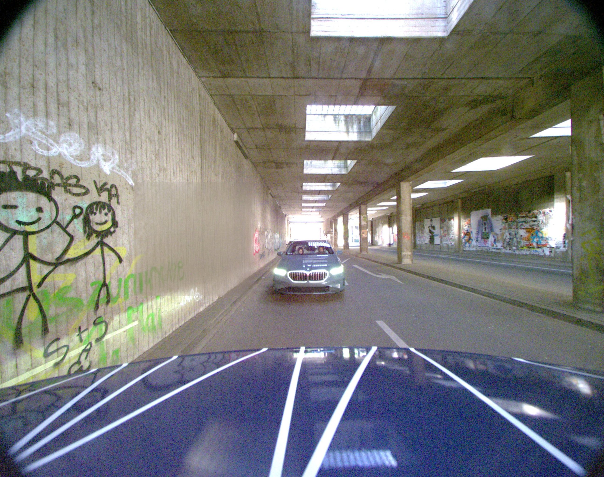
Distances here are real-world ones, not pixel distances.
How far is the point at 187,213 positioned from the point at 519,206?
58.5 ft

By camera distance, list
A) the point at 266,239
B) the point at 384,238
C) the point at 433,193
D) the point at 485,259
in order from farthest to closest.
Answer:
the point at 384,238
the point at 433,193
the point at 485,259
the point at 266,239

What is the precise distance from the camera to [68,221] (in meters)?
1.96

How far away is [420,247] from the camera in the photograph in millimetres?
23862

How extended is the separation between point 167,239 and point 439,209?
912 inches

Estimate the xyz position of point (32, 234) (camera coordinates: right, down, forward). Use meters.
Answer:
(-2.16, -0.05, 1.69)

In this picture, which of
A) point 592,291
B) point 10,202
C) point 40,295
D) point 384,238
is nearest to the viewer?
point 10,202

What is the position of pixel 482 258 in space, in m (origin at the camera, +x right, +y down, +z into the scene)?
(12.07, 1.18, 14.28)

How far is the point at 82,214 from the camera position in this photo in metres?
2.09

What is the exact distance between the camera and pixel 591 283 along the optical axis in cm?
362

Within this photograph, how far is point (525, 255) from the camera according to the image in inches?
499

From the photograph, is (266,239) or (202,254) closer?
(202,254)

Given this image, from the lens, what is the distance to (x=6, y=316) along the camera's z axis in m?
1.53

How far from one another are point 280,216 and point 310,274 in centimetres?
1831

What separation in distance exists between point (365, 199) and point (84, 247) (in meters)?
15.9

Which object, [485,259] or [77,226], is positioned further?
[485,259]

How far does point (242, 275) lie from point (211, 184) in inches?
145

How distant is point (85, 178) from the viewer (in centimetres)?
213

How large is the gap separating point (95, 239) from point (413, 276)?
29.4ft

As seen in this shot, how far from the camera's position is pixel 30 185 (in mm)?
1686

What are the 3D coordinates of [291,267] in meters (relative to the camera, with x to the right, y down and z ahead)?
(-0.32, 0.70, 5.59)

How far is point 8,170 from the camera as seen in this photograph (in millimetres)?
1565

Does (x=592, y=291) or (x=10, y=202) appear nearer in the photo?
(x=10, y=202)
